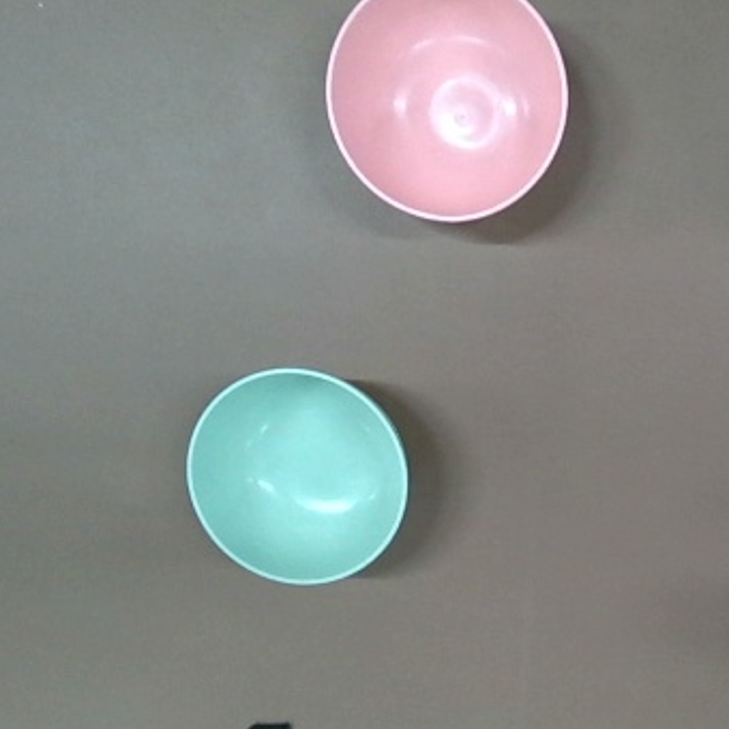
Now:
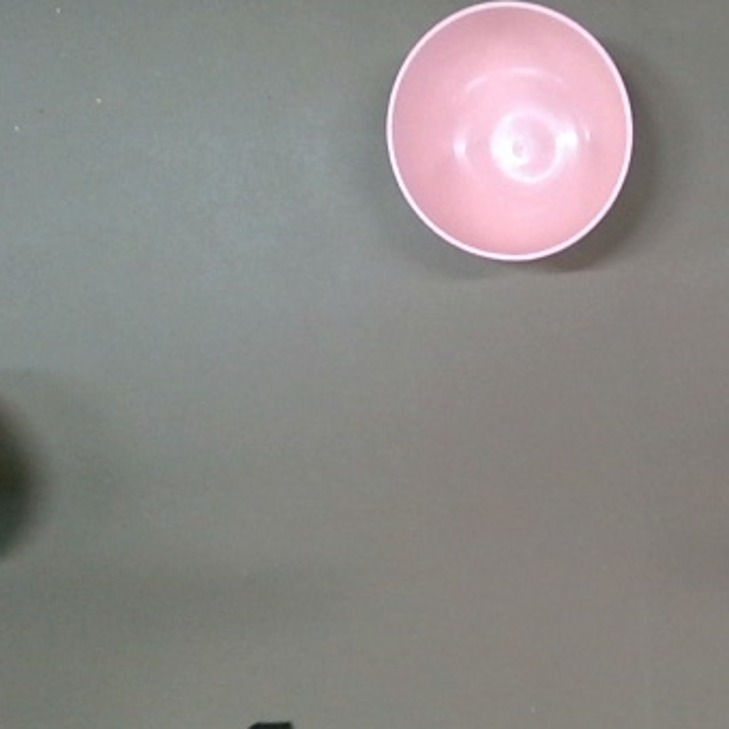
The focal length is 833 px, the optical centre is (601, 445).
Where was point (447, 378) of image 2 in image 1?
[361, 332]
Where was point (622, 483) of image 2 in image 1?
[522, 458]
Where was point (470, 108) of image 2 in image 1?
[415, 68]
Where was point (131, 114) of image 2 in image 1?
[73, 24]
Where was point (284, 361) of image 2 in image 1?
[199, 294]
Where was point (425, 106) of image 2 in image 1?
[369, 58]
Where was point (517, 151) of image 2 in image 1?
[457, 117]
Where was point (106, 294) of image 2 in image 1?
[23, 202]
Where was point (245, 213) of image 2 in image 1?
[178, 140]
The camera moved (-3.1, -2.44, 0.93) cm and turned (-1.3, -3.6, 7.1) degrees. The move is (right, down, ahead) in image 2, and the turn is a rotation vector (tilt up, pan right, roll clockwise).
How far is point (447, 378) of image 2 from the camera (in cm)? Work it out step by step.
In image 1: (361, 332)
Lens distortion: small
Corrected for the turn = (361, 332) rotated by (1.3, 3.6, -7.1) degrees = (403, 342)
Disparity in x = 403 - 447 = -44 px
Pixels from centre = 403 - 601 = -198 px
Depth = (focal length × move right - pixels from centre × move ahead) / disparity = (833 × (-3.1) - (-198) × 0.93) / (-44) = (-2582.3 - (-184.14)) / (-44) = -2398.16 / (-44) = 54.5 cm
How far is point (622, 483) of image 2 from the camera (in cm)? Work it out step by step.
In image 1: (522, 458)
Lens distortion: small
Corrected for the turn = (522, 458) rotated by (1.3, 3.6, -7.1) degrees = (575, 446)
Disparity in x = 575 - 622 = -47 px
Pixels from centre = 575 - 601 = -26 px
Depth = (focal length × move right - pixels from centre × move ahead) / disparity = (833 × (-3.1) - (-26) × 0.93) / (-47) = (-2582.3 - (-24.18)) / (-47) = -2558.12 / (-47) = 54.4 cm
